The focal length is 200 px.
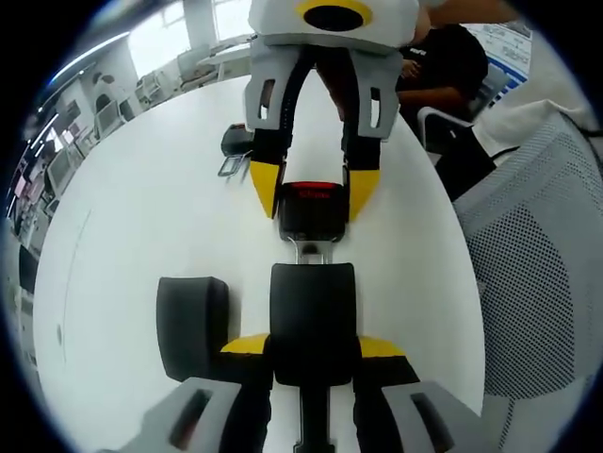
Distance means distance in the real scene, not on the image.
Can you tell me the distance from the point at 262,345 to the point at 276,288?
0.108 ft

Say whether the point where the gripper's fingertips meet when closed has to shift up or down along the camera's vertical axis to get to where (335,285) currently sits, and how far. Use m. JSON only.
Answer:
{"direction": "up", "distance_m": 0.035}

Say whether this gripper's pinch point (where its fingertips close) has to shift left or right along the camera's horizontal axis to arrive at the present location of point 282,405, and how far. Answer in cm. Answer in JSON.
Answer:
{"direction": "left", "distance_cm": 2.2}

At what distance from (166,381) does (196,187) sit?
193 mm

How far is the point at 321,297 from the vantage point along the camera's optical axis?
4.03 inches

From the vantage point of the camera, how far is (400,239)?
15.4 cm

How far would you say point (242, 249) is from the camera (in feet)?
0.498

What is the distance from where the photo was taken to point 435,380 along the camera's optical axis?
99 mm

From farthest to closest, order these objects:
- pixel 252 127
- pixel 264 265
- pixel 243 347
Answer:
pixel 264 265
pixel 252 127
pixel 243 347

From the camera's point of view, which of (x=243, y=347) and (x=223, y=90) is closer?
(x=243, y=347)

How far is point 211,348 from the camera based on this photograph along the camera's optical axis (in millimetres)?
99

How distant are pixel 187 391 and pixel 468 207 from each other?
0.257 metres

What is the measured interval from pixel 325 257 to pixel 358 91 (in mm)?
118

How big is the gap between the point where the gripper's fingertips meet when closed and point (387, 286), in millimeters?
64

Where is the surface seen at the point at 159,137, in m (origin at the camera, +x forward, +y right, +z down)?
(0.259, -0.283, -0.197)

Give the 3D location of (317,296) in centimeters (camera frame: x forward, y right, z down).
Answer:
(10.3, 0.4, 2.9)

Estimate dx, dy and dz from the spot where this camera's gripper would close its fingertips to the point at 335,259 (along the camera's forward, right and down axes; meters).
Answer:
(0.032, 0.016, -0.045)

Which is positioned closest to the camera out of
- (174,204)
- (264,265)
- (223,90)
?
(264,265)

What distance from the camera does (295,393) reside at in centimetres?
10.4

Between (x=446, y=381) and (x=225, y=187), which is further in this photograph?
(x=225, y=187)

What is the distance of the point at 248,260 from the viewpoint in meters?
0.148

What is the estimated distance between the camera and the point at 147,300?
0.426ft

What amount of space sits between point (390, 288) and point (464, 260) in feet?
0.283

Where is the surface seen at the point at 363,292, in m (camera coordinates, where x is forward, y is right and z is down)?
(0.135, 0.039, 0.036)

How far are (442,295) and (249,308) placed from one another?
0.491ft

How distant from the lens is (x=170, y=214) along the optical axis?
171 mm
